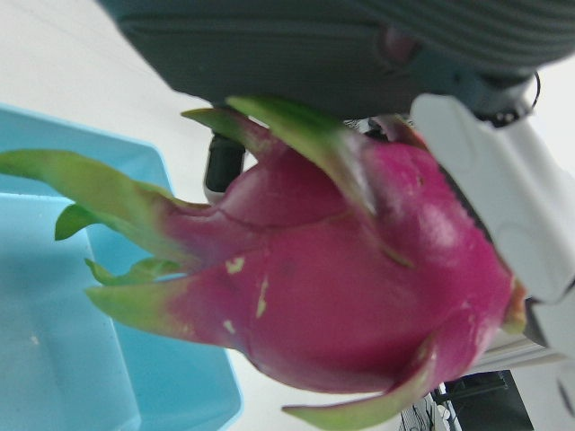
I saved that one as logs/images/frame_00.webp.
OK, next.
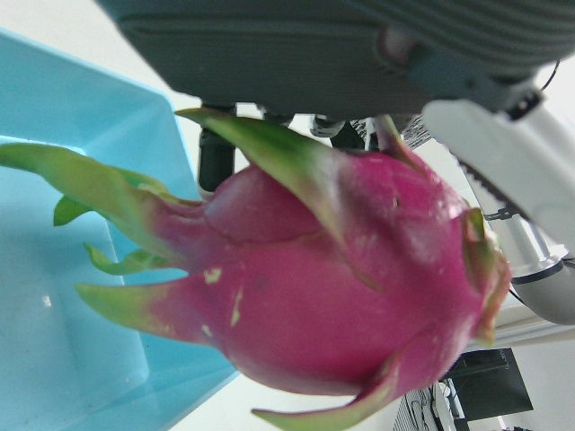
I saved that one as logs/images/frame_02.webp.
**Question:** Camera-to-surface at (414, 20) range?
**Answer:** Approximately 0.066 meters.

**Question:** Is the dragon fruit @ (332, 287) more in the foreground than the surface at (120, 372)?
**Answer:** yes

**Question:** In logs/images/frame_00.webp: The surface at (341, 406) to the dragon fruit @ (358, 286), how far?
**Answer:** About 0.039 meters.

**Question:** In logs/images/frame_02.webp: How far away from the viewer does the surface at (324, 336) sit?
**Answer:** Estimated at 0.106 meters.

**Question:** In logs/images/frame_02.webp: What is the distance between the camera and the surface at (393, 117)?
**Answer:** The camera is 0.149 meters from the surface at (393, 117).

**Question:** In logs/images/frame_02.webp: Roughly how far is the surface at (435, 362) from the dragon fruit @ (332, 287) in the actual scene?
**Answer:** The distance is about 0.036 meters.

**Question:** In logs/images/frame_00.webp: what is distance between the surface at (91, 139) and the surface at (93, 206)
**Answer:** About 0.159 meters, straight-line.

